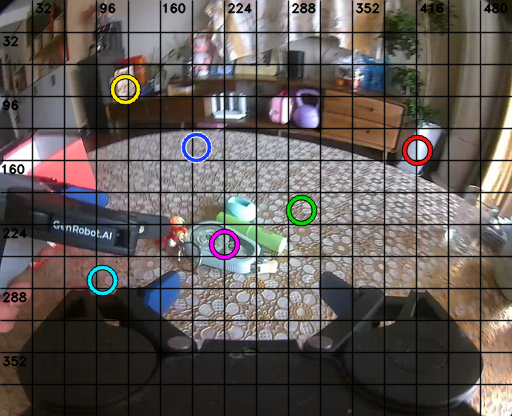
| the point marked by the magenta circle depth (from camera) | 22.8 cm |
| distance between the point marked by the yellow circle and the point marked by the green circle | 227.4 cm |
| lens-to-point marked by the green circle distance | 29.2 cm |
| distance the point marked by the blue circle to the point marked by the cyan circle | 32.0 cm |
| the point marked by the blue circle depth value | 44.6 cm |
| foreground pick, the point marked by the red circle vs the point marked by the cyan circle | the point marked by the cyan circle |
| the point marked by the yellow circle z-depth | 177.4 cm |
